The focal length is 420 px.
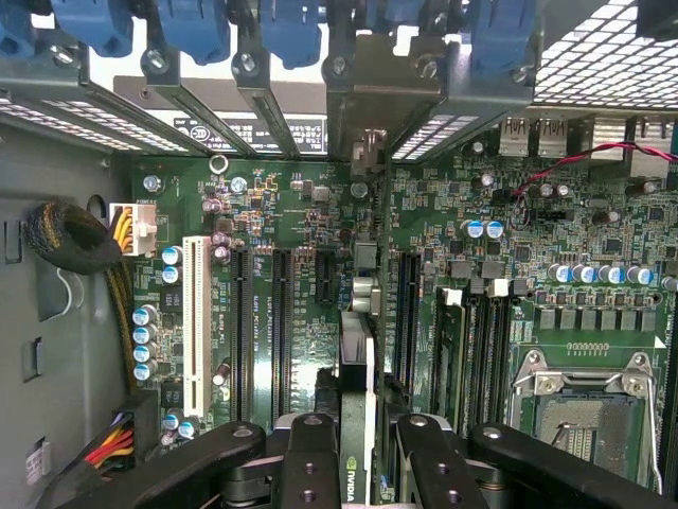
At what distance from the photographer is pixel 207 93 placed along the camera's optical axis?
10.2 centimetres

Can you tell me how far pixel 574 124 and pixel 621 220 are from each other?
0.059 metres

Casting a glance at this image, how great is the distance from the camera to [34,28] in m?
0.088

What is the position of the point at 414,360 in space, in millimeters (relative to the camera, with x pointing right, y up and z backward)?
(38, -50, -209)

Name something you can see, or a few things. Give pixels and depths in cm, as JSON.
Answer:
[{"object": "motherboard", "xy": [592, 228], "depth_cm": 20.7}, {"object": "gpu", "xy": [358, 423], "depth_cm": 13.5}]

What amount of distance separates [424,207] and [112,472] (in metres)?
0.186

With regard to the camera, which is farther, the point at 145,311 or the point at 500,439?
the point at 145,311

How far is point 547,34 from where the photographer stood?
103 millimetres

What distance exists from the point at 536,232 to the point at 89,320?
213mm

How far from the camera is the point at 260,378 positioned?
0.687 feet

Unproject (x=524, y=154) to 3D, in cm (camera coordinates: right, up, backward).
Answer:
(8.4, 4.8, -18.8)

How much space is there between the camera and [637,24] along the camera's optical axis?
78 millimetres

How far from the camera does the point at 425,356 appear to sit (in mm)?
211

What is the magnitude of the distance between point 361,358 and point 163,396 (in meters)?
0.122

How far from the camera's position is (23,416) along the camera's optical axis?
144 mm

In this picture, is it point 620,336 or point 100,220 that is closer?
point 100,220

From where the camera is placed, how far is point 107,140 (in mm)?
163

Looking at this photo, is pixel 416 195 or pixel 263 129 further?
pixel 416 195
